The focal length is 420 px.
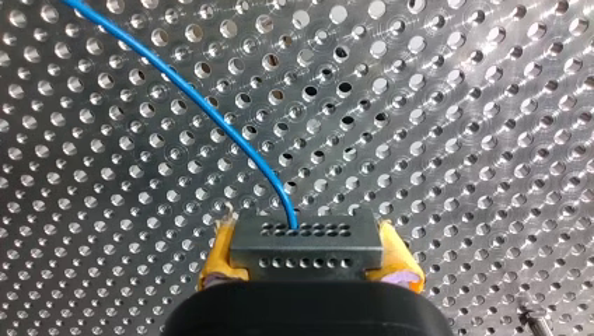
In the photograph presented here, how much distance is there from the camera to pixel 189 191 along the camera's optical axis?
282mm

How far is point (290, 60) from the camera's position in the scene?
0.237 meters

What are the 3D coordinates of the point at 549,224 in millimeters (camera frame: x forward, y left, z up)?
(269, -159, -28)

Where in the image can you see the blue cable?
[210,112]

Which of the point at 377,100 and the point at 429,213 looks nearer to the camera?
the point at 377,100

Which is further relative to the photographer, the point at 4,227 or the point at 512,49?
the point at 4,227

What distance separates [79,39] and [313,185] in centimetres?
16.1

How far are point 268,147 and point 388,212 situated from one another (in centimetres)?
8.9

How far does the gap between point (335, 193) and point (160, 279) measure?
155 mm

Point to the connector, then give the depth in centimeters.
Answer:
[306,247], 11.4 centimeters

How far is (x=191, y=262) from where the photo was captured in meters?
0.310

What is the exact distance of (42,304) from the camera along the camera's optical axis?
0.345m

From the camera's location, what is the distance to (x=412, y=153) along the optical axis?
25.5 centimetres

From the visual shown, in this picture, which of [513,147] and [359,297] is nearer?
[359,297]

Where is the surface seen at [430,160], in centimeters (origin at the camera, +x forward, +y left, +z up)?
(25.6, -8.0, 1.2)

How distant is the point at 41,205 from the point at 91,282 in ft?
0.231

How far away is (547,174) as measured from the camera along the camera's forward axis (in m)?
0.253

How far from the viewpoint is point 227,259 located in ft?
0.394

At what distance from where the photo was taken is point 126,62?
24.6cm
